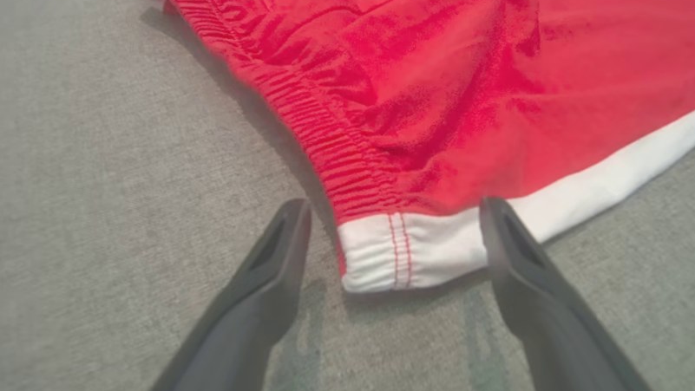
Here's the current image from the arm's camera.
Estimate depth: the point at (656, 35). Report lengths in cm.

18.5

Straight-line distance, the point at (656, 35) to the point at (168, 62)? Report lengths in cm.

22.5

How far does the camera sit from the point at (610, 57)? Report lengths in cm.

17.6

What's the camera's distance to the point at (1, 284)? Report lengths in cm.

13.0

Which object lies further away from the lens, the point at (168, 62) or the point at (53, 379)?

point at (168, 62)

